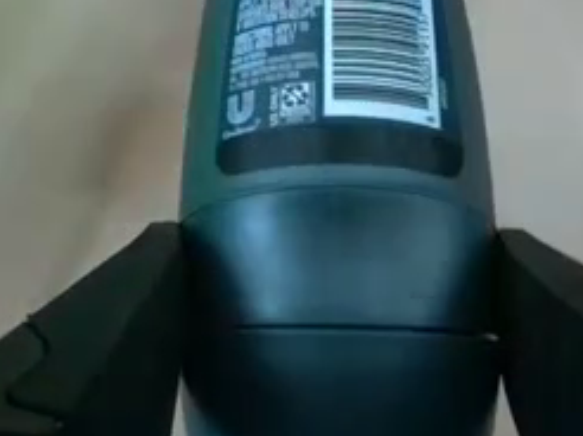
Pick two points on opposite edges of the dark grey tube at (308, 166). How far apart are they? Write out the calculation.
Actual span ≈ 4.0 cm
Opposite edges: (184, 170), (488, 162)
Span in the image = √((488 − 184)² + (170 − 162)²) = 304 px
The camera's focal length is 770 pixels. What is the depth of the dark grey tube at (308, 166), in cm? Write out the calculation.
Distance from the camera = focal length × actual span / span in the image = 770 × 4.0 / 304 = 10.1 cm
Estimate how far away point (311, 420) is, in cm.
8.6
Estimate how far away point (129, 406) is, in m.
0.07
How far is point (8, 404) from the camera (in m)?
0.06
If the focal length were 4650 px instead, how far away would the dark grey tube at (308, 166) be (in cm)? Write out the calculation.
Distance from the camera = focal length × actual span / span in the image = 4650 × 4.0 / 304 = 61.2 cm
